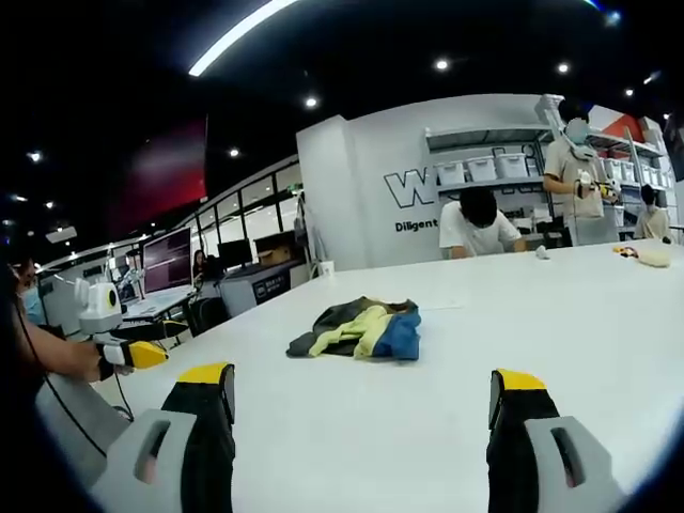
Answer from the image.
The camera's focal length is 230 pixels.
<question>camera distance: pixel x=516, y=230 less than the garment at pixel x=361, y=330?</question>
<answer>no</answer>
<question>Out of pixel x=514, y=394 and pixel x=455, y=203, which one is the farther away?</question>
<answer>pixel x=455, y=203</answer>
<question>What's the spatial distance between pixel x=403, y=278 and the garment at pixel x=361, y=330? (in meters) Roughly is fine. Just the number.</question>
<answer>0.52</answer>
<question>What's the front-to-back distance from pixel x=403, y=278 to pixel x=416, y=172, relative to the camera? (in meters) Roughly is fine. Just the number.</question>
<answer>1.64</answer>
<question>Need the closer of pixel x=181, y=388 and pixel x=479, y=388 to the camera.</question>
<answer>pixel x=181, y=388</answer>
<question>Determine the distance from pixel x=516, y=230 to pixel x=455, y=203. (in meters) Roughly is fine. Just the number.</question>
<answer>0.43</answer>
